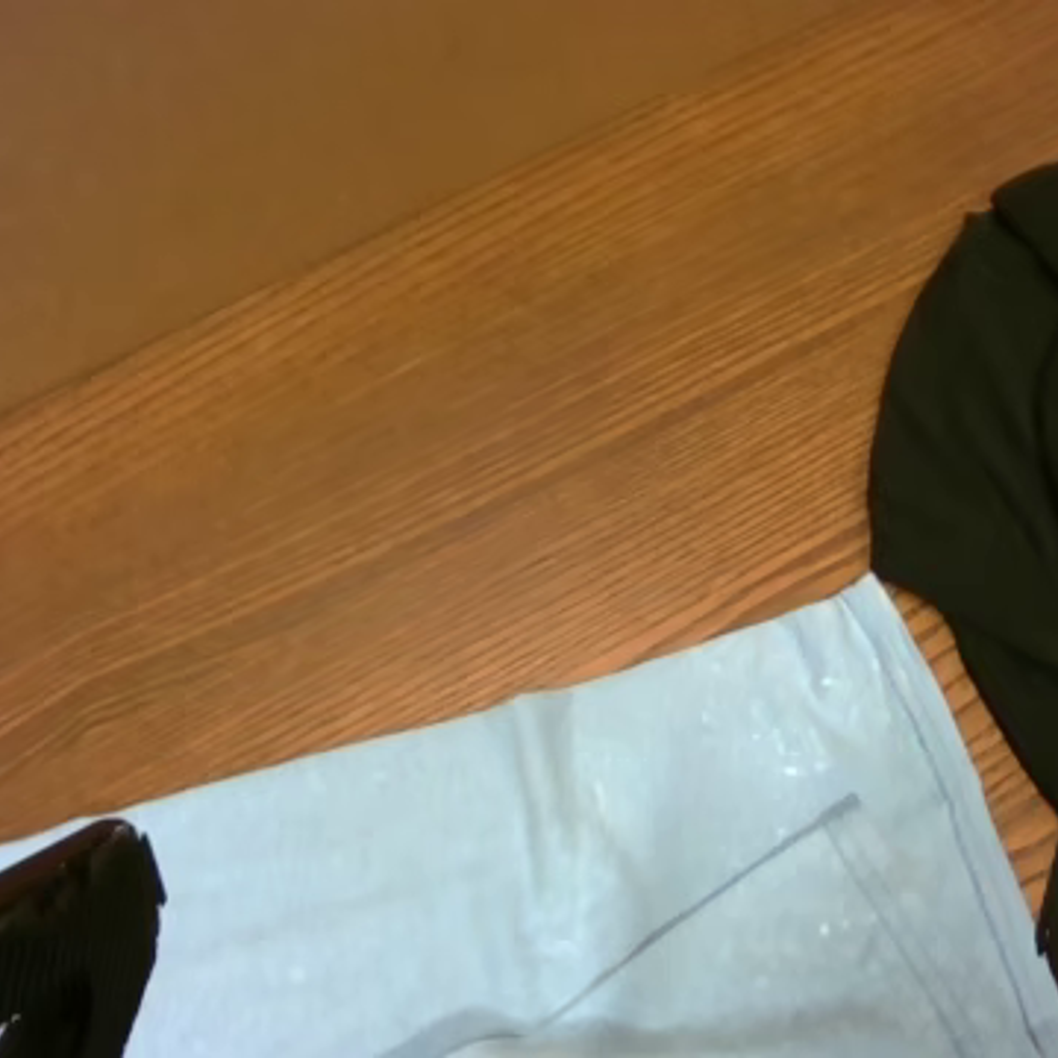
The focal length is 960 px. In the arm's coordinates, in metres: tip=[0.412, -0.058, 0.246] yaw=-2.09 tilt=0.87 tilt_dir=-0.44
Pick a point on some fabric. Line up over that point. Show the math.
Fabric: at (662, 862)
Going straight down, the gripper lands at: (670, 942)
Error right in the image ≈ -0.003 m
Error up in the image ≈ 0.026 m
Image right, in the arm's axes = (cos(yaw), sin(yaw)) = (cos(-2.09), sin(-2.09)) = (-0.496, -0.868)
Image up, in the arm's axes = (-sin(yaw), cos(yaw)) = (0.868, -0.496)
Move = error right * image right + error up * image up = -0.003 * (-0.496, -0.868) + 0.026 * (0.868, -0.496) = (0.024, -0.010) m
New position = tip + move = (0.412, -0.058) + (0.024, -0.010) = (0.436, -0.068) m
Distance to move = sqrt(0.024^2 + (-0.010)^2) = 0.026 m
Lined up before the move (within 0.02 m)? 0.026 >= 0.02, so no
